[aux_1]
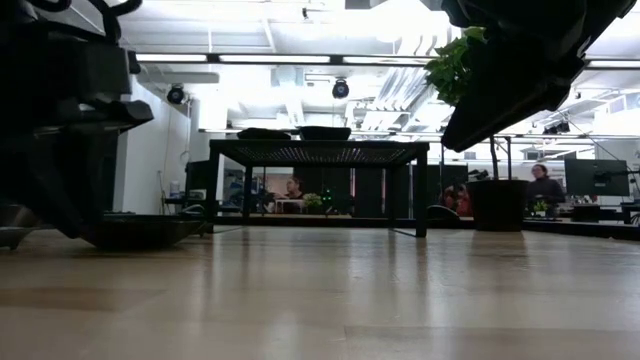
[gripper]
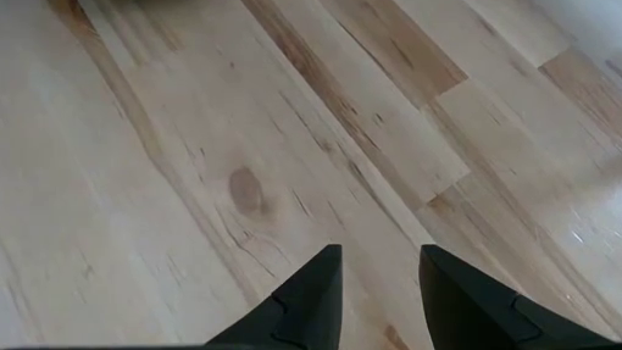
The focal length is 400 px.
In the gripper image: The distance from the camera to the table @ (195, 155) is 22.3 cm.
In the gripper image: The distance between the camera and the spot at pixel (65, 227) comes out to 20.7 cm.
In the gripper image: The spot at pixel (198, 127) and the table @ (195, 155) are 1.8 cm apart.
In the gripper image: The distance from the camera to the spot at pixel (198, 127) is 23.0 cm.
